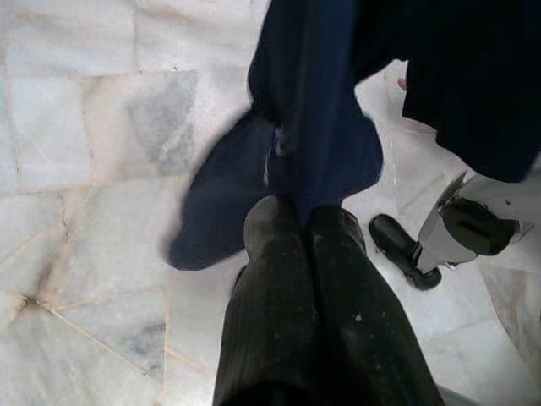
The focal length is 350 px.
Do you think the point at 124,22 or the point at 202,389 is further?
the point at 124,22

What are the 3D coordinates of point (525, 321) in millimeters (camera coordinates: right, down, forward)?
(574, 271, 780)

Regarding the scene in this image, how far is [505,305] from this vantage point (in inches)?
30.63

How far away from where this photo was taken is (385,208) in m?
0.780

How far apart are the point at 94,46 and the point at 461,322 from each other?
1032mm

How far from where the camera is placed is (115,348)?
65.5 centimetres

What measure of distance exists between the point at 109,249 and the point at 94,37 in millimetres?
486

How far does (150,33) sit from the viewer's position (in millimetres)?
793

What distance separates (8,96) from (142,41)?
1.008 feet

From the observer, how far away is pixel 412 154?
81.5 cm

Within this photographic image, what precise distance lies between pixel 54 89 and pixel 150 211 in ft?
1.146

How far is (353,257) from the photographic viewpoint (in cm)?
6.7

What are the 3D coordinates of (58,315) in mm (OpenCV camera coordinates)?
(-417, 216, 657)

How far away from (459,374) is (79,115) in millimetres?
989

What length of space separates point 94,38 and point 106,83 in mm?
117

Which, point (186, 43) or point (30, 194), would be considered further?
point (186, 43)

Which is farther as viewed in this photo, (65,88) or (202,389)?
(65,88)

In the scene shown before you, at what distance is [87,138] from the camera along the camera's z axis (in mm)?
728

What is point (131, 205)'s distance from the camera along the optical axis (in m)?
0.711

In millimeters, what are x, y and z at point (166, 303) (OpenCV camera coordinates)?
(-215, 199, 680)

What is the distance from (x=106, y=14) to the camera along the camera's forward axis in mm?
790
